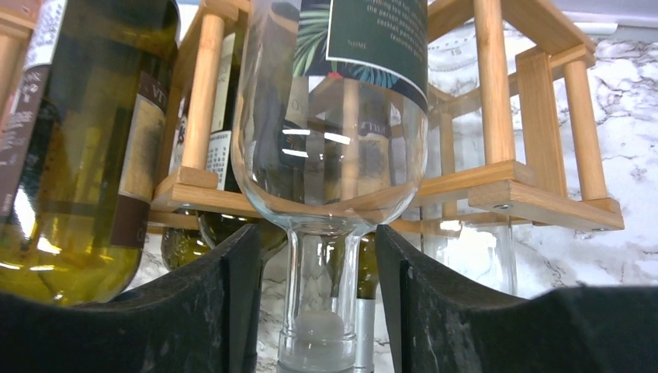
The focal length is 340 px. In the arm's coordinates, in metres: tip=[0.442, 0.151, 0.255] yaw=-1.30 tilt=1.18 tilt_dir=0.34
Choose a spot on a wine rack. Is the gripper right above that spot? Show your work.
Wine rack: at (517, 190)
Spot straight below the gripper: (318, 231)
Gap right in the picture ~ 0.085 m
Gap up in the picture ~ 0.013 m
Picture right, in the arm's axes = (cos(yaw), sin(yaw)) = (cos(-1.30), sin(-1.30)) = (0.267, -0.964)
Picture up, in the arm's axes = (-sin(yaw), cos(yaw)) = (0.964, 0.267)
Move = gap right * picture right + gap up * picture up = 0.085 * (0.267, -0.964) + 0.013 * (0.964, 0.267) = (0.035, -0.078) m
New position = tip + move = (0.442, 0.151) + (0.035, -0.078) = (0.477, 0.073) m
Length of the move = sqrt(0.035**2 + (-0.078)**2) = 0.085 m
Lined up (within 0.02 m)? 0.085 >= 0.02, so no
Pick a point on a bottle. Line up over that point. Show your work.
Bottle: at (83, 135)
Spot straight below the gripper: (318, 231)
Gap right in the picture ~ -0.121 m
Gap up in the picture ~ 0.051 m
Picture right, in the arm's axes = (cos(yaw), sin(yaw)) = (cos(-1.30), sin(-1.30)) = (0.267, -0.964)
Picture up, in the arm's axes = (-sin(yaw), cos(yaw)) = (0.964, 0.267)
Move = gap right * picture right + gap up * picture up = -0.121 * (0.267, -0.964) + 0.051 * (0.964, 0.267) = (0.017, 0.130) m
New position = tip + move = (0.442, 0.151) + (0.017, 0.130) = (0.459, 0.281) m
Length of the move = sqrt(0.017**2 + 0.130**2) = 0.131 m
Lined up before moving (within 0.02 m)? 0.131 >= 0.02, so no
